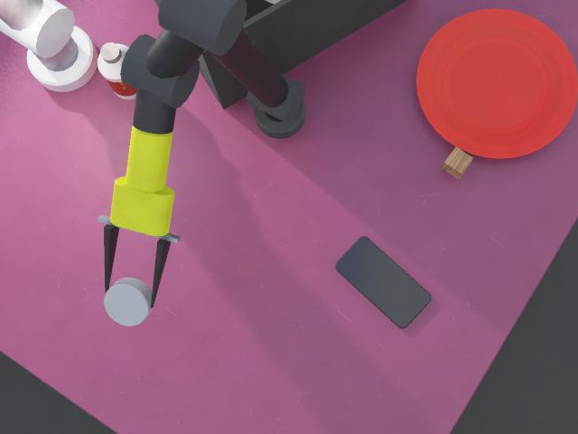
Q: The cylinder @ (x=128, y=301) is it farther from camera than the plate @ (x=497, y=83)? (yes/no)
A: No
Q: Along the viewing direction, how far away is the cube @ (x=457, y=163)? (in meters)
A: Around 1.32 m
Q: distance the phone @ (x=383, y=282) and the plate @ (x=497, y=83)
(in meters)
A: Around 0.38 m
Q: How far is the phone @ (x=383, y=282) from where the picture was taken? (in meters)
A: Around 1.31 m
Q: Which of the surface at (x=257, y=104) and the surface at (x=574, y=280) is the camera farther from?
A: The surface at (x=574, y=280)
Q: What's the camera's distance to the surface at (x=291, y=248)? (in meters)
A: Around 1.34 m
